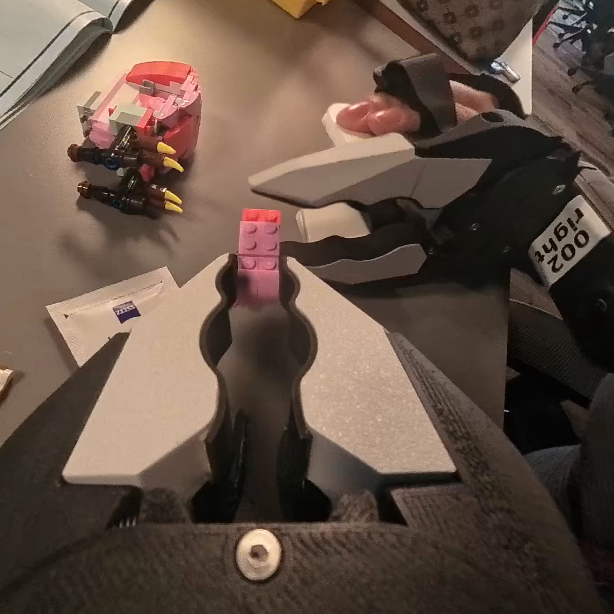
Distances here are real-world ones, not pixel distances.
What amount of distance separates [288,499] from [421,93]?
189mm

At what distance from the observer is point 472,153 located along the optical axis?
0.161 m

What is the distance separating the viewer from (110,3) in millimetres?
234

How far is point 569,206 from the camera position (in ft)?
0.664

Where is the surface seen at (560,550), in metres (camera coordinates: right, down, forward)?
(0.036, 0.035, 0.060)

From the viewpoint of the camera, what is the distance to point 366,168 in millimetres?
149

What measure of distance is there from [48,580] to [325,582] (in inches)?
1.38

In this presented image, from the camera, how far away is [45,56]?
18.6cm

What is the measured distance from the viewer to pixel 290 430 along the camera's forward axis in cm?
17.3

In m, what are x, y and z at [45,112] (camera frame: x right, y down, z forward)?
(-0.140, -0.103, 0.182)

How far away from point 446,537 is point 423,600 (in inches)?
0.48

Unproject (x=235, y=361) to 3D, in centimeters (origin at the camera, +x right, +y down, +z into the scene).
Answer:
(-3.5, 2.6, 17.4)

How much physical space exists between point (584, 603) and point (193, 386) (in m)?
0.068

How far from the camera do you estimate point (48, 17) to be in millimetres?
192

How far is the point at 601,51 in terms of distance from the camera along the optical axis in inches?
155.70

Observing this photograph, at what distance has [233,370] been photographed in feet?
0.564

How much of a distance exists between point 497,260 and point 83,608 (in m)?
0.240
